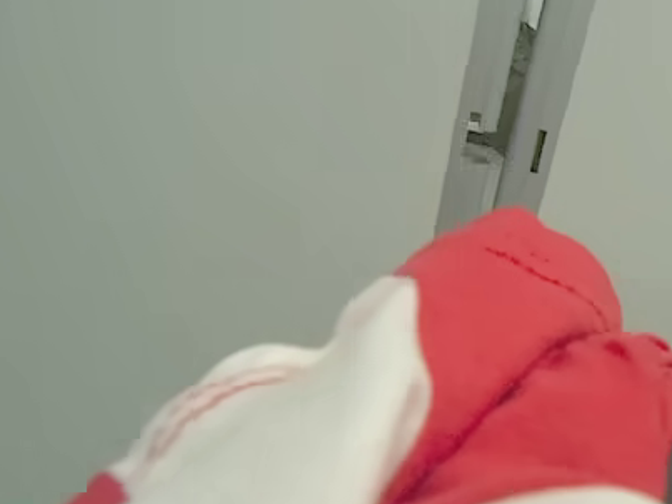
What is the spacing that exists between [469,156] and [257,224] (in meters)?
0.175

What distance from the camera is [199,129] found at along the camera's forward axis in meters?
0.689

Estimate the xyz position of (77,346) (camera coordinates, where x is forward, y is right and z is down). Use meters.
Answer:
(0.741, -0.195, 0.078)

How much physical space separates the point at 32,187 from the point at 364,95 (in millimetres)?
245

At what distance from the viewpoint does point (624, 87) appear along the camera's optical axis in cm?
67.2

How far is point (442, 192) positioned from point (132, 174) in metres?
0.226

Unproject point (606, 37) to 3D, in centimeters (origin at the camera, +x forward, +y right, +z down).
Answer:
(65.8, 20.9, -17.4)

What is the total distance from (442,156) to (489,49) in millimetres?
90

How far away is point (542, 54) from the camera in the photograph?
667 mm

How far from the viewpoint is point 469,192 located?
704 mm

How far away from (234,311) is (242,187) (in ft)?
0.334

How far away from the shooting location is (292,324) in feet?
2.399

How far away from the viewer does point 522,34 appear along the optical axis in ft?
2.201

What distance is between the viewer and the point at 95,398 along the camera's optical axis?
2.477 ft

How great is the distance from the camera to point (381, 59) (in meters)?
0.671

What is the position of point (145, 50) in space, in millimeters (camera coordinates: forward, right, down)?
(673, -122, -135)

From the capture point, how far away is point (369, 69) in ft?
2.212

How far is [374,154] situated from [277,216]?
90 millimetres
